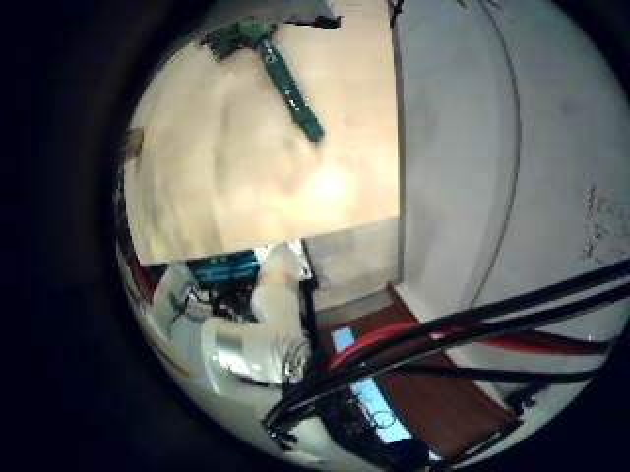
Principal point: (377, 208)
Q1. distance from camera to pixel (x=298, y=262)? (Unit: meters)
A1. 0.368m

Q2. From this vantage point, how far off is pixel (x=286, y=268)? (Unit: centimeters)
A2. 29.2cm

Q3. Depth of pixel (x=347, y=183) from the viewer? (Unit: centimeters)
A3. 35.9cm

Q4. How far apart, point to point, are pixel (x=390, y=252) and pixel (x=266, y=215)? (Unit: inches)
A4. 52.7in

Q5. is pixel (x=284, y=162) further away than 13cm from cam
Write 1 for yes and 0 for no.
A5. 1

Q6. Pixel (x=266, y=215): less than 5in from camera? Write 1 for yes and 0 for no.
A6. 0

